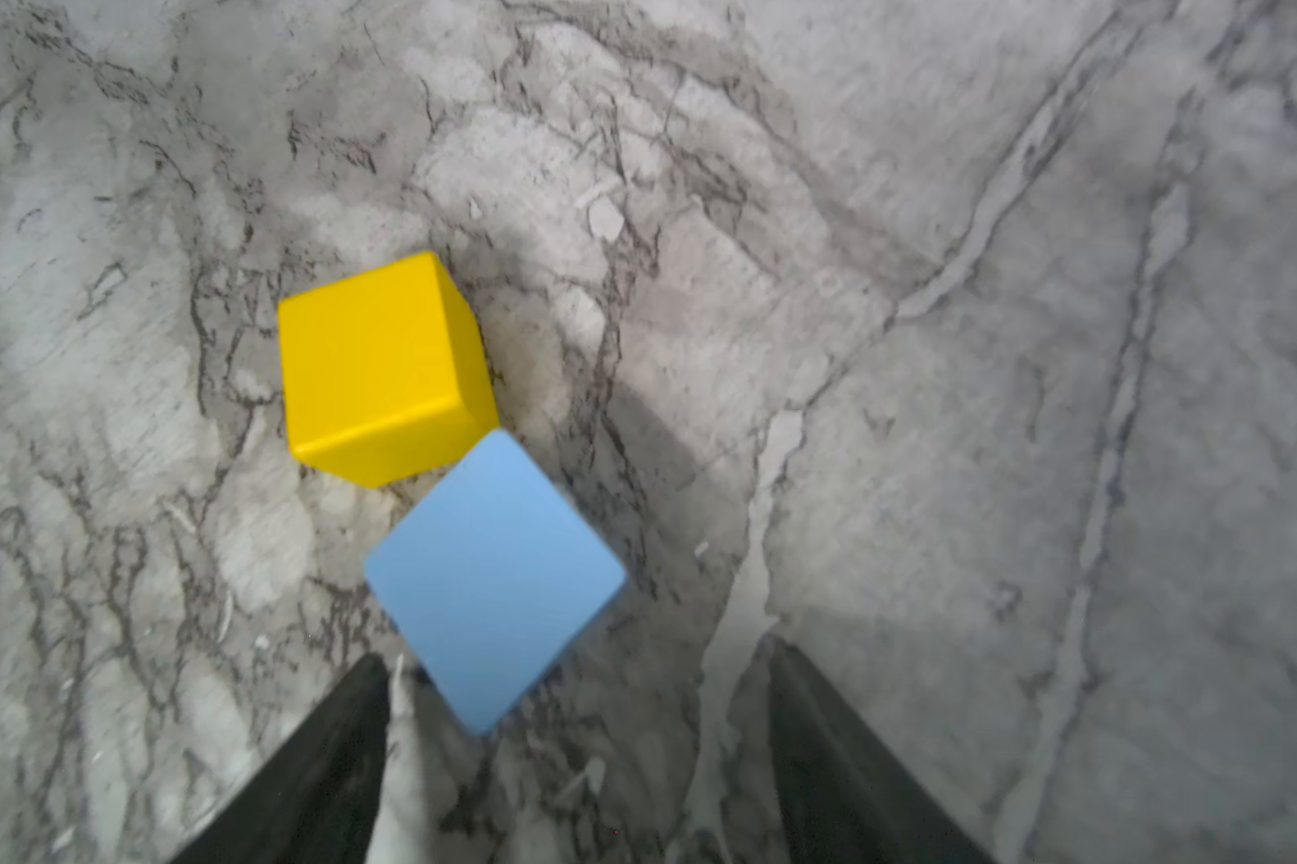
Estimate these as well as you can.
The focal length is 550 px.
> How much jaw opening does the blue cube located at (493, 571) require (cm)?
About 3.0 cm across.
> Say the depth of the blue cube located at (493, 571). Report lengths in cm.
8.3 cm or so.
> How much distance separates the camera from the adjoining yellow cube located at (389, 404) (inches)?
Looks like 3.7 in.
